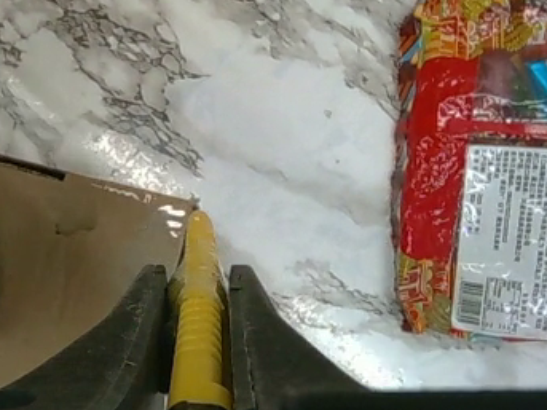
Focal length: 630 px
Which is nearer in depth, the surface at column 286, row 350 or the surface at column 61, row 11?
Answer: the surface at column 286, row 350
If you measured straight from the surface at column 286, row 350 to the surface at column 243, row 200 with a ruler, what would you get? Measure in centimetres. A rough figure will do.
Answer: 26 cm
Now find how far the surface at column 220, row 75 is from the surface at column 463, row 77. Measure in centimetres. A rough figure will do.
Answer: 13 cm
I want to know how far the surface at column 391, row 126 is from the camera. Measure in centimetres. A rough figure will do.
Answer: 36 cm
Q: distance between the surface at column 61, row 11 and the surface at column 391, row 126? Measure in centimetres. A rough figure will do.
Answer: 20 cm
